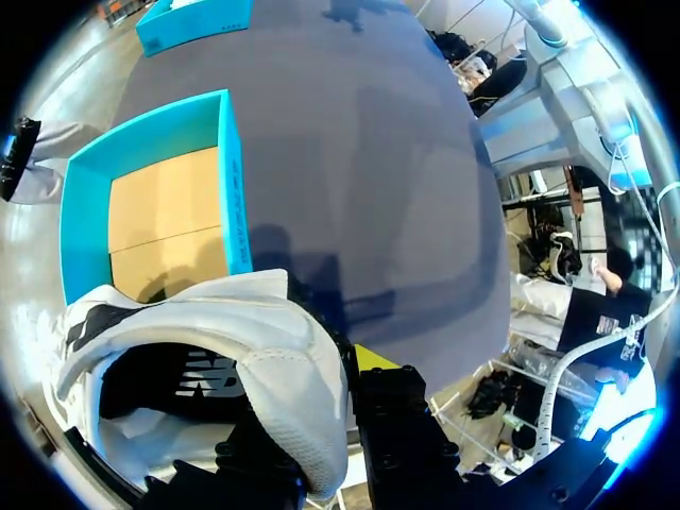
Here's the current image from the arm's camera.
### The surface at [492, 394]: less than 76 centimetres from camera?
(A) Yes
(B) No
B

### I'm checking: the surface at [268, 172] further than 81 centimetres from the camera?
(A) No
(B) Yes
A

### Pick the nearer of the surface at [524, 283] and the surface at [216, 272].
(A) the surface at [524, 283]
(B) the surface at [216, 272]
B

